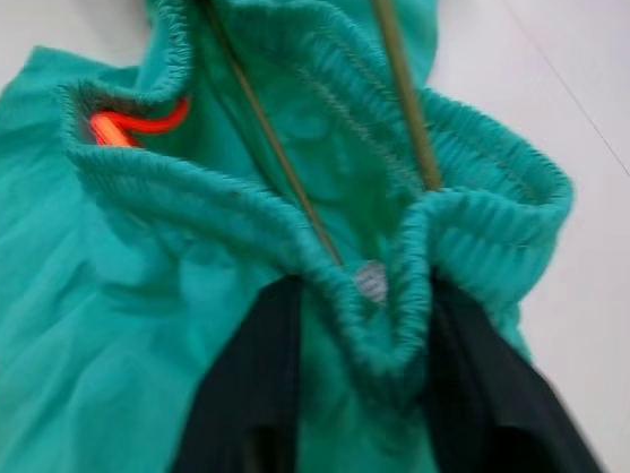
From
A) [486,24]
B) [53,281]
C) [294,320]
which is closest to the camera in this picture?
[294,320]

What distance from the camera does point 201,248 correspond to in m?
0.122

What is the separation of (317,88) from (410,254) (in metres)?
0.085

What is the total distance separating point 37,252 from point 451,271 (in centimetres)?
12.9

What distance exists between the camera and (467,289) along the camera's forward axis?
0.292 ft

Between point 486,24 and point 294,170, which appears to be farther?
point 486,24

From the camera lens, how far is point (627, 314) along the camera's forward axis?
0.915 ft

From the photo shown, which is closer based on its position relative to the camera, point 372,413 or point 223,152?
point 372,413

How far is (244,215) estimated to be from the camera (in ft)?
0.303

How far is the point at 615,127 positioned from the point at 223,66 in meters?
0.305

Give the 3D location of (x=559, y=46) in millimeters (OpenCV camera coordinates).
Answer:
(184, -143, 340)

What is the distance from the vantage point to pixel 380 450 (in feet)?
0.286

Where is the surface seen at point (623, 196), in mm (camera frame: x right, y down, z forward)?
(216, -28, 313)

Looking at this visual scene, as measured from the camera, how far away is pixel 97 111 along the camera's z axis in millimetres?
136

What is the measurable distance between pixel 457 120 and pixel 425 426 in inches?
2.90

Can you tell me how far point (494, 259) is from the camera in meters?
0.089

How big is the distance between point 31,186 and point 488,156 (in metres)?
0.149

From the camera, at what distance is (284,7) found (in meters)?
0.144

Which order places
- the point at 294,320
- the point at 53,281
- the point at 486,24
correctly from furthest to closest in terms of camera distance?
the point at 486,24 → the point at 53,281 → the point at 294,320

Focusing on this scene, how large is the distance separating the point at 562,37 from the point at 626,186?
123 millimetres

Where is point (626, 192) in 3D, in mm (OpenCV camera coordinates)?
(218, -31, 315)

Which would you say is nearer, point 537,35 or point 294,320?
point 294,320

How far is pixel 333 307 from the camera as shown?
0.082 m
